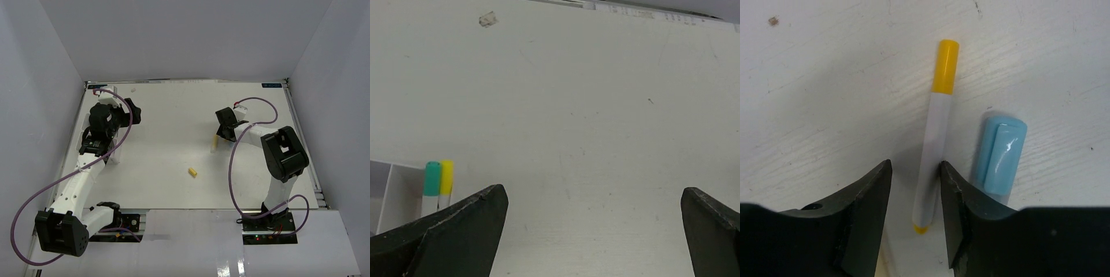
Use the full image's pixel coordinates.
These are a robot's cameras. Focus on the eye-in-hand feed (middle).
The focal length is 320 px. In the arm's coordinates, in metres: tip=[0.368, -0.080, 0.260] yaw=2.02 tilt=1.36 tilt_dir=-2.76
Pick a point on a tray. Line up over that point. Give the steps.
Tray: at (370, 191)
Where the gripper would land: (537, 264)
Error right in the image ≈ -0.177 m
Error up in the image ≈ 0.060 m
Image right, in the arm's axes = (cos(yaw), sin(yaw)) = (cos(2.02), sin(2.02)) = (-0.434, 0.901)
Image up, in the arm's axes = (-sin(yaw), cos(yaw)) = (-0.901, -0.434)
Move = error right * image right + error up * image up = -0.177 * (-0.434, 0.901) + 0.060 * (-0.901, -0.434) = (0.023, -0.186) m
Target = tip + move = (0.368, -0.080) + (0.023, -0.186) = (0.391, -0.266) m
Length of the move = sqrt(0.023^2 + (-0.186)^2) = 0.187 m
Lined up to begin with (within 0.02 m)? 0.187 >= 0.02, so no
